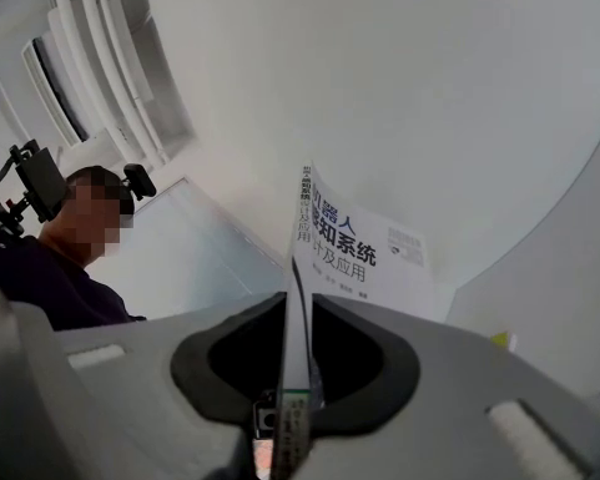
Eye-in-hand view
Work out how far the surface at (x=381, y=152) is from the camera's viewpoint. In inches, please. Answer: Depth: 15.7 inches.
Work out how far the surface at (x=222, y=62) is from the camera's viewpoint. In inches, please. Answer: Depth: 18.4 inches.
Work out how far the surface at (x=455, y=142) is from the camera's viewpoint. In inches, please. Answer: Depth: 10.6 inches.
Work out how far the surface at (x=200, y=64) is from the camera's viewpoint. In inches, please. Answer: Depth: 21.3 inches.
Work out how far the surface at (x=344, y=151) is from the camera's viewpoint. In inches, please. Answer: Depth: 18.3 inches.
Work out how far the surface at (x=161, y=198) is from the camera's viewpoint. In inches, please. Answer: Depth: 38.5 inches.
